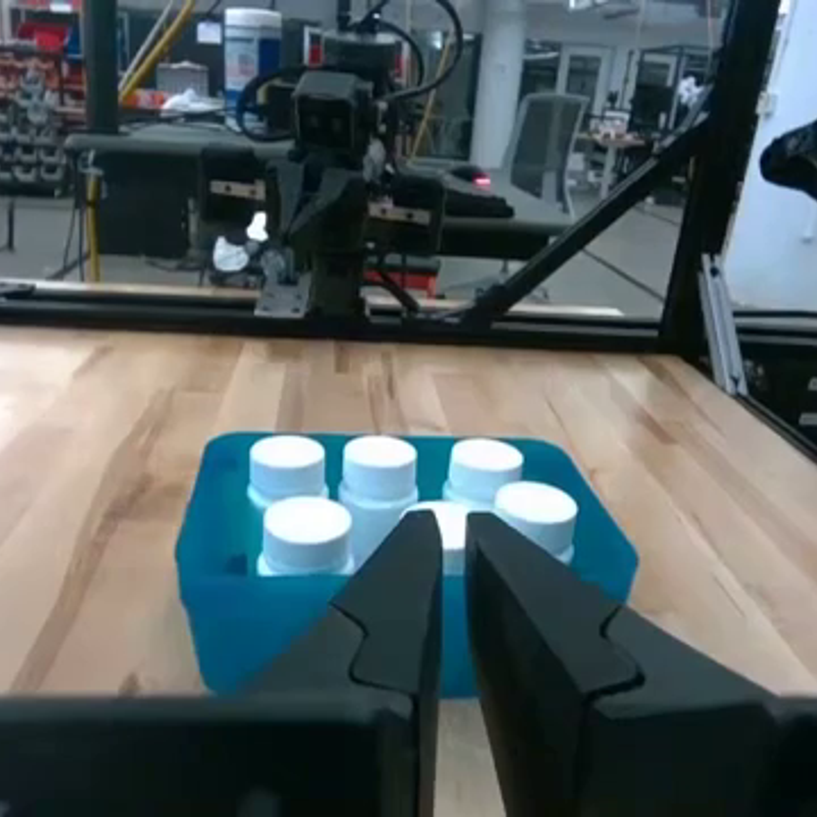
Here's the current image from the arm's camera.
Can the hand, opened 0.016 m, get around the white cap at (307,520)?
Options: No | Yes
No
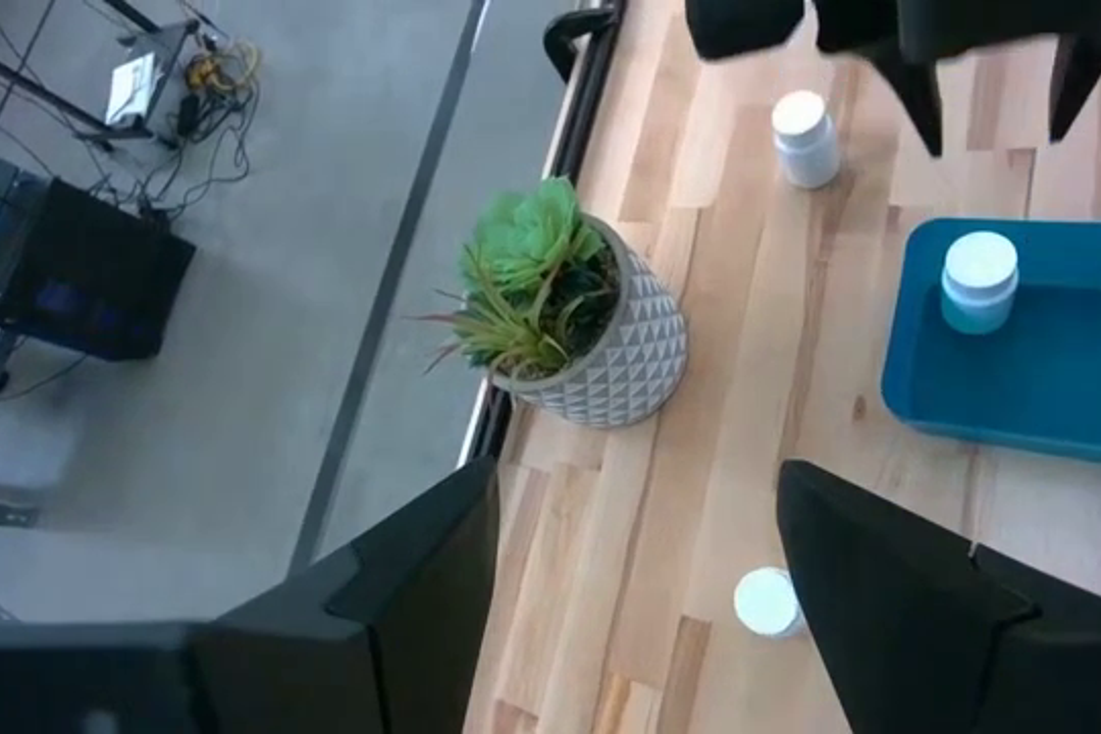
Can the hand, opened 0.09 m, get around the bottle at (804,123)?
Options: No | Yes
Yes
